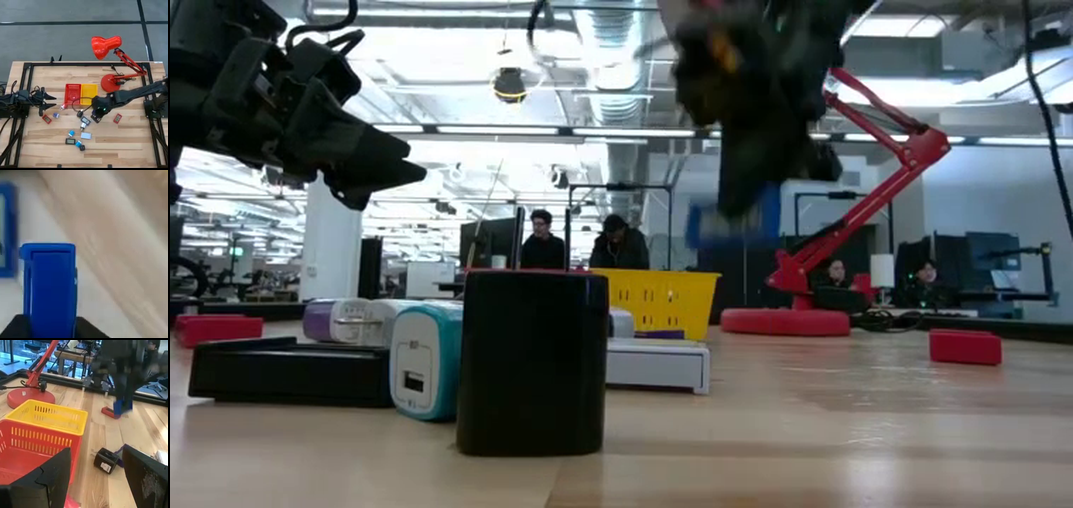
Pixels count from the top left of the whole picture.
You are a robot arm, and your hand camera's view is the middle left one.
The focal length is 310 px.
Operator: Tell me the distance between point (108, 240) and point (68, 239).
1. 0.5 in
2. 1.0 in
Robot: 2
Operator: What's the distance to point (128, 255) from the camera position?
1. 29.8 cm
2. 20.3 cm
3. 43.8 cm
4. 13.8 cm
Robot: 2
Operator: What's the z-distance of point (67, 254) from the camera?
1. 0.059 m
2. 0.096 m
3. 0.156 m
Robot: 2
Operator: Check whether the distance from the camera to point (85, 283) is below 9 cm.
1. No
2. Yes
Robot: 1
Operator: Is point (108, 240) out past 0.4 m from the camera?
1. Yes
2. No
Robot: 2
